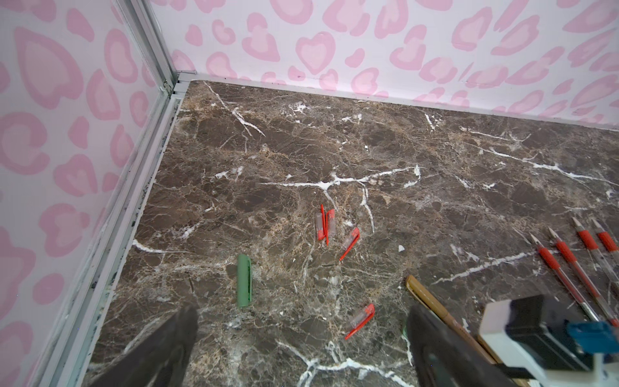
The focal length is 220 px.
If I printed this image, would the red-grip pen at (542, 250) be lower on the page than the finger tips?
No.

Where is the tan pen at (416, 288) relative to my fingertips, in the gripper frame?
Right: 5.9 inches / down: 5.7 inches / forward: 5.5 inches.

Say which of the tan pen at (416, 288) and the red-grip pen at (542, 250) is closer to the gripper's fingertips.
The tan pen.

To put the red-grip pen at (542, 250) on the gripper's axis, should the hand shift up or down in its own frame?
Down.

